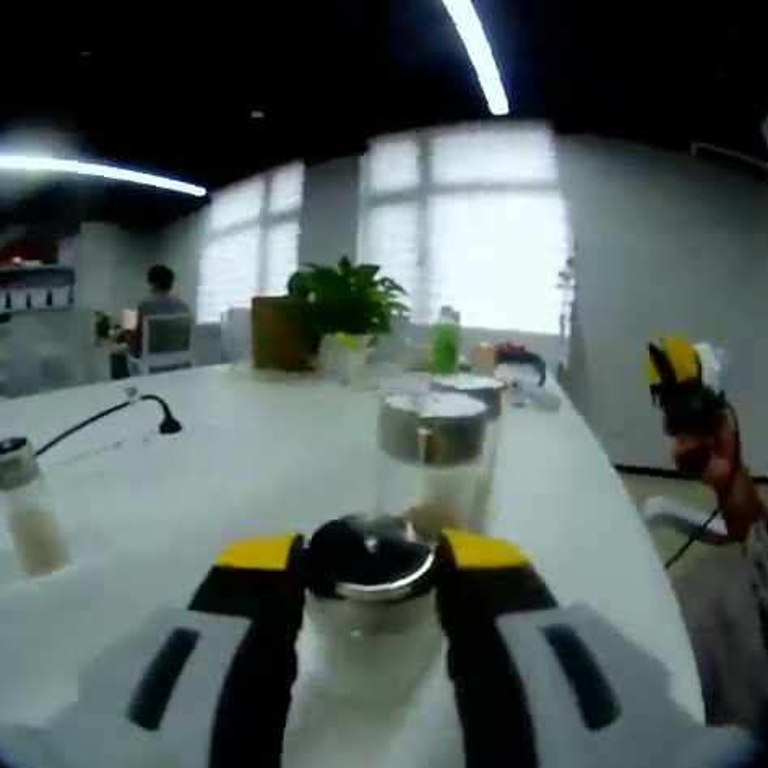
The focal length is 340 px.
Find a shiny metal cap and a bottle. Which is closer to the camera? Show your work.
Shiny metal cap: pixel (434, 429), depth ~ 15.1 cm
Bottle: pixel (448, 325), depth ~ 80.8 cm
Depths: 15.1 < 80.8
Closer to the camera: shiny metal cap
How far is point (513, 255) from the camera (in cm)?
219.9
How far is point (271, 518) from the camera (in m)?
0.259
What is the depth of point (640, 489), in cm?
168.3
